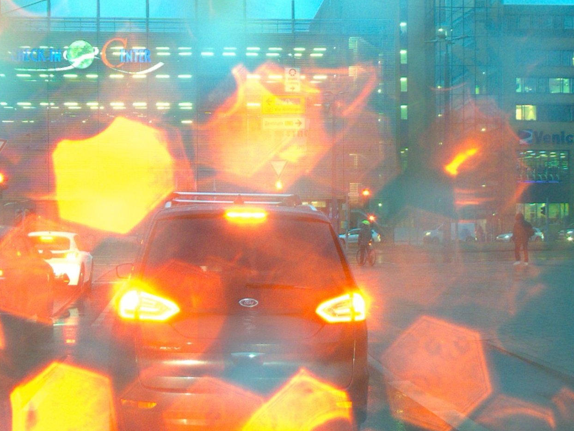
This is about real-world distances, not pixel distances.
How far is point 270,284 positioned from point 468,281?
601 inches

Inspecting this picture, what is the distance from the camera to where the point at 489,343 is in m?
10.2

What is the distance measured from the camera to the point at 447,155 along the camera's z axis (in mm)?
45969

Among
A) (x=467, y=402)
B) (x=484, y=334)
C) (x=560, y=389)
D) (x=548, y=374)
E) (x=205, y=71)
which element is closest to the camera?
(x=467, y=402)

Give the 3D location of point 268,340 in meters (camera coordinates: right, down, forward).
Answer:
(-0.12, 0.75, 4.68)

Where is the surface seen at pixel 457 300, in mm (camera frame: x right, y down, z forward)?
(3327, 1580, 14861)

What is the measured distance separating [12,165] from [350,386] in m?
22.8

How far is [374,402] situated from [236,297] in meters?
1.08

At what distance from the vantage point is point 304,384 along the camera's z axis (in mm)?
4659

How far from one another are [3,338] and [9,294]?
1.80ft

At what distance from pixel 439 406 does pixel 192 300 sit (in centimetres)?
321

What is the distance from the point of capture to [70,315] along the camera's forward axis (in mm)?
17315

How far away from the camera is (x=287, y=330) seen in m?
4.70

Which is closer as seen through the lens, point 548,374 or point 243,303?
point 243,303

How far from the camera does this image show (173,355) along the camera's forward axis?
15.0 feet

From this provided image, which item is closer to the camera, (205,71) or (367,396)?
(367,396)

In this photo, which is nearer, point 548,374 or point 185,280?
point 185,280

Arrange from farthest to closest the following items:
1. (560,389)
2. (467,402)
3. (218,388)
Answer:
1. (560,389)
2. (467,402)
3. (218,388)

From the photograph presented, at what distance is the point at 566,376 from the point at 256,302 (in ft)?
16.4

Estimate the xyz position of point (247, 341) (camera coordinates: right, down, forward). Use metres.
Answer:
(-0.25, 0.75, 4.64)

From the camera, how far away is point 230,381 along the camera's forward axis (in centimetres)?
458

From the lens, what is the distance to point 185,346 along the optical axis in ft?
15.1

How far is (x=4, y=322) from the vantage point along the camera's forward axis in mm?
9520
